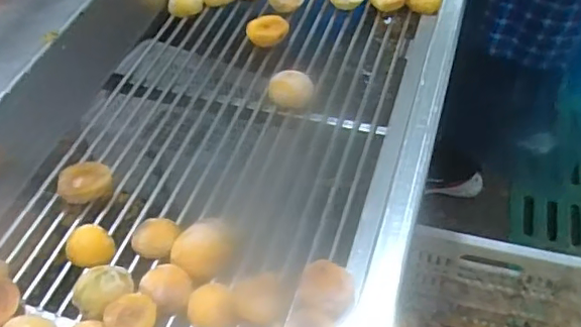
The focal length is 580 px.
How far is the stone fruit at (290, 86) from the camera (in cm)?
83.0
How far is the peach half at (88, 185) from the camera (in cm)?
72.7
